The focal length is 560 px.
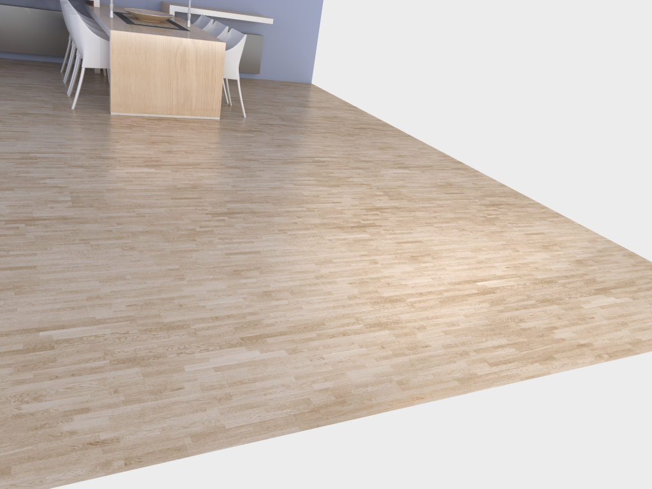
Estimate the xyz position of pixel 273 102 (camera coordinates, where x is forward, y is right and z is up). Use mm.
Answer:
(6615, -615, 1660)

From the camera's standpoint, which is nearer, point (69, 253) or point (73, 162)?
point (69, 253)

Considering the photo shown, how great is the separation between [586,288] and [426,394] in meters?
1.61

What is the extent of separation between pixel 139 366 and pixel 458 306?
5.15 ft

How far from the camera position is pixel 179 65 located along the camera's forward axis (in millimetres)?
5124

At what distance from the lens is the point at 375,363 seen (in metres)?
2.30

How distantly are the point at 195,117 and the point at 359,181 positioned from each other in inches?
75.6

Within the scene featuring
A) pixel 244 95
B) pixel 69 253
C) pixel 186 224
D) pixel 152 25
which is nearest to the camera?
pixel 69 253

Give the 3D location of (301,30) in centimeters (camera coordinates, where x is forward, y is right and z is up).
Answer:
(787, -34, 299)

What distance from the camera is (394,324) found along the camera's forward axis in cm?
260

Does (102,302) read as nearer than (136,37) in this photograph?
Yes

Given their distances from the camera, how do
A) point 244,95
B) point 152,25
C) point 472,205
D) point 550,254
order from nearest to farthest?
1. point 550,254
2. point 472,205
3. point 152,25
4. point 244,95

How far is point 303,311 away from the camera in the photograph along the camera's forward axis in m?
2.57

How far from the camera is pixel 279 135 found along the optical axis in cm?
530

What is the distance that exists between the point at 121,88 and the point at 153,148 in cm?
101

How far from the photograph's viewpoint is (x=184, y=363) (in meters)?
2.11

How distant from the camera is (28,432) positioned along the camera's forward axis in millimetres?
1708

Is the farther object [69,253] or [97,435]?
[69,253]

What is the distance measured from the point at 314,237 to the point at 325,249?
0.52ft

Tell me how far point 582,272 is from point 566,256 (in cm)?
22

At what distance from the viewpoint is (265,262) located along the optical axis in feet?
9.67

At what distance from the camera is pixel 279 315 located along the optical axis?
2511mm

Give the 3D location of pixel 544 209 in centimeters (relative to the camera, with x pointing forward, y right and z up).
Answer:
(453, 175, 28)
